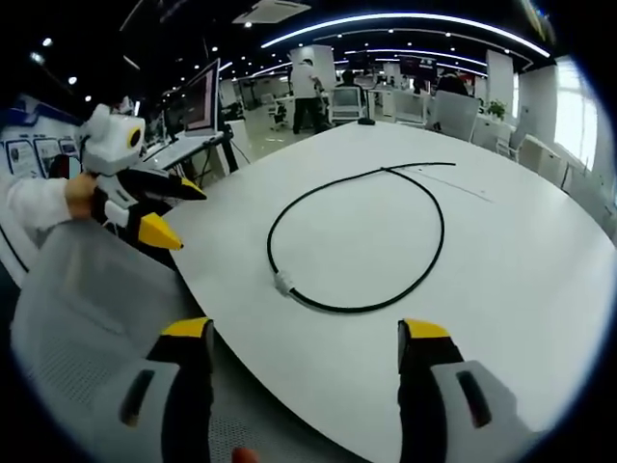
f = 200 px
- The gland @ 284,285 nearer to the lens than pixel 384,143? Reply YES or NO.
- YES
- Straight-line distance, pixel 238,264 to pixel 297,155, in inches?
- 18.6in
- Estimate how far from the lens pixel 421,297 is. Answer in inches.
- 9.1in
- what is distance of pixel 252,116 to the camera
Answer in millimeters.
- 4844mm
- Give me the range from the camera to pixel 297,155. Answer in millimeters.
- 662mm
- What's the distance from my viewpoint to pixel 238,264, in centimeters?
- 32.2cm
